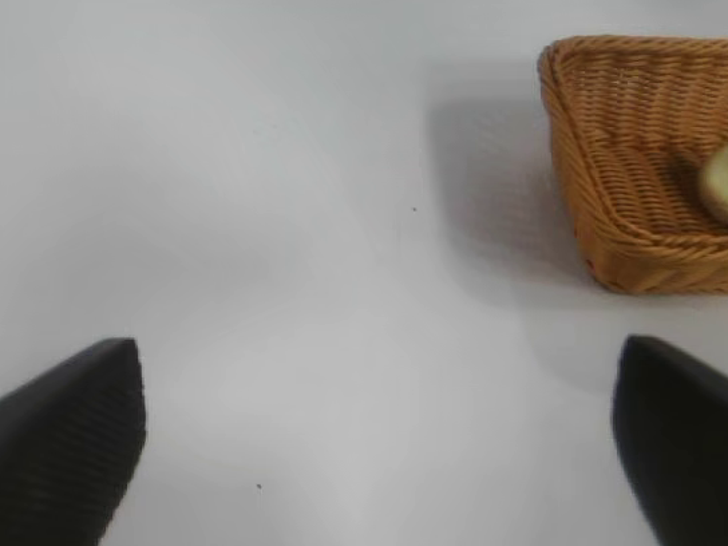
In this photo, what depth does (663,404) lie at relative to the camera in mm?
106

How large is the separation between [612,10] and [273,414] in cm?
52.0

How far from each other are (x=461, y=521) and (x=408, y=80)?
364 millimetres

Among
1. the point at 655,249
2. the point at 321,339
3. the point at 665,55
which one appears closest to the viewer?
the point at 655,249

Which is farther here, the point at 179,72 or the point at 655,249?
the point at 179,72

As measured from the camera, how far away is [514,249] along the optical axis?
460 mm

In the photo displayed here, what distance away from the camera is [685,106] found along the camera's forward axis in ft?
1.642

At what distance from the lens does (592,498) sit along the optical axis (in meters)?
0.353

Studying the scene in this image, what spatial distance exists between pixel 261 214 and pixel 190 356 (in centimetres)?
11.8

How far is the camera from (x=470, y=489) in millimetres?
354

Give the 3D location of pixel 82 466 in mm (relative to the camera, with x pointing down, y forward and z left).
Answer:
(28, 105, 41)

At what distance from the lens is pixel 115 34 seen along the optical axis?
0.592 metres

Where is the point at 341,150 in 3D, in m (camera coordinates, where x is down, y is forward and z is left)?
(-0.092, 0.517, 0.017)

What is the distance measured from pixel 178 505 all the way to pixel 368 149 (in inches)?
11.21

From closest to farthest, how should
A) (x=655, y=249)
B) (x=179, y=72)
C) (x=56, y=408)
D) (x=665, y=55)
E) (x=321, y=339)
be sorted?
(x=56, y=408) → (x=655, y=249) → (x=321, y=339) → (x=665, y=55) → (x=179, y=72)

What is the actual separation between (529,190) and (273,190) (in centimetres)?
18.4

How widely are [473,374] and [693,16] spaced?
476 millimetres

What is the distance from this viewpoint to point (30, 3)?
2.016ft

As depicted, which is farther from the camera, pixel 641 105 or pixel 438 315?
pixel 641 105

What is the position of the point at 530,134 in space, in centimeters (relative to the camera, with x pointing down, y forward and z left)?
(-10.9, 53.7, -13.1)

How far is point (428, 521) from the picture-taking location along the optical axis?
343mm

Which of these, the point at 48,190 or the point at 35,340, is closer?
the point at 35,340

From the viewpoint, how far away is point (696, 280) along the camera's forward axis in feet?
1.271
